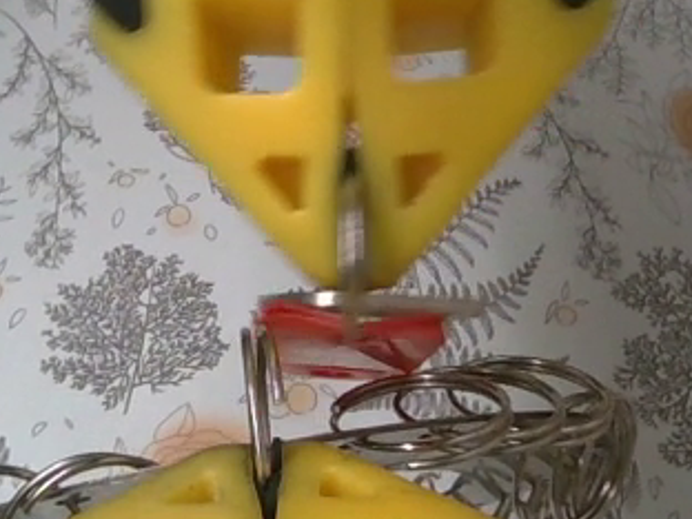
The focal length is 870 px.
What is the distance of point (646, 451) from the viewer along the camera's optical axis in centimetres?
30.2

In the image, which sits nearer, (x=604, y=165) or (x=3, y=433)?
(x=3, y=433)

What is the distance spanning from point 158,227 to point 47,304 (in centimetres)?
4.9

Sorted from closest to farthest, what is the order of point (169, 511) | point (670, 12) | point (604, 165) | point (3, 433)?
point (169, 511)
point (3, 433)
point (604, 165)
point (670, 12)

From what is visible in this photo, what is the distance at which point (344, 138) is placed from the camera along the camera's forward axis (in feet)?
0.284

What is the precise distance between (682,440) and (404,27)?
25.4cm

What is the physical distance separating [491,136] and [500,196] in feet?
0.851

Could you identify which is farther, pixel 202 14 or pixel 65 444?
pixel 65 444

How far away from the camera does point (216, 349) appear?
0.299 metres

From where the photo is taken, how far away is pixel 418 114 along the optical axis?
8.5 centimetres

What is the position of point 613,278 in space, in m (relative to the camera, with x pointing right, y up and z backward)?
(0.097, -0.006, -0.331)

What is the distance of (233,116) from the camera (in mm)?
84

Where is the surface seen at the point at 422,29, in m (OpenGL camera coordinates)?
(0.008, 0.024, -0.091)

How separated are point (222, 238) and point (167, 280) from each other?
1.03 inches

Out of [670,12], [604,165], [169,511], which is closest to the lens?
[169,511]

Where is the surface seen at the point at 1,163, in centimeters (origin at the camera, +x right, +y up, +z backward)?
(-13.3, 3.7, -32.1)

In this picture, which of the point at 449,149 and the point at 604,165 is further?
the point at 604,165

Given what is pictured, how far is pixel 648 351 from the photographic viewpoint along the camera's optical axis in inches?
12.56

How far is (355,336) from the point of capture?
0.094 meters

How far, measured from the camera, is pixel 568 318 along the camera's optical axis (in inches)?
12.64

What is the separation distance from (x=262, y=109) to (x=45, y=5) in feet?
1.038

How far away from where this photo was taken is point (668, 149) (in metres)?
0.361
